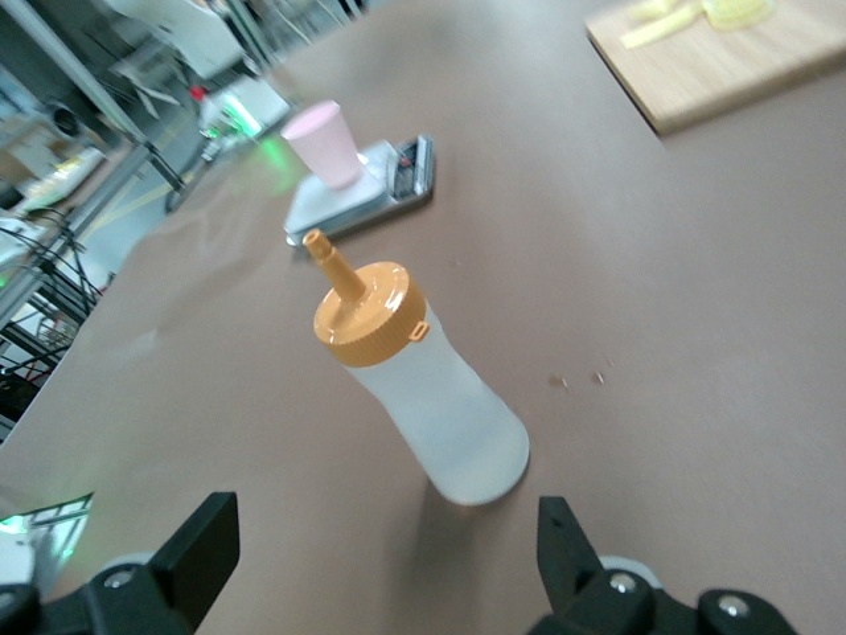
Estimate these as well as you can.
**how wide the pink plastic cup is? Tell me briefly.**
The width of the pink plastic cup is 6.8 centimetres.

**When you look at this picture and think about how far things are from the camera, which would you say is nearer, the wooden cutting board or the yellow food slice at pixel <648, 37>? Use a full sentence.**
Weighing the wooden cutting board against the yellow food slice at pixel <648, 37> for camera distance, the nearer is the wooden cutting board.

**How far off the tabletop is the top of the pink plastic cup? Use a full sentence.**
The top of the pink plastic cup is 12.2 centimetres above the tabletop.

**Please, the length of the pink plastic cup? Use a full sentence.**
From one end to the other, the pink plastic cup is roughly 10.7 centimetres.

